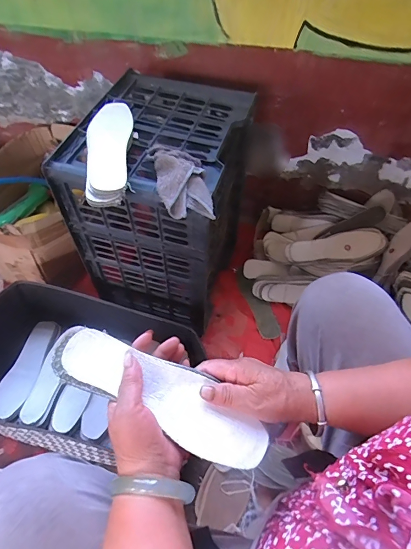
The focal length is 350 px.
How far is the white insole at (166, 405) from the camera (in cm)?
35.0
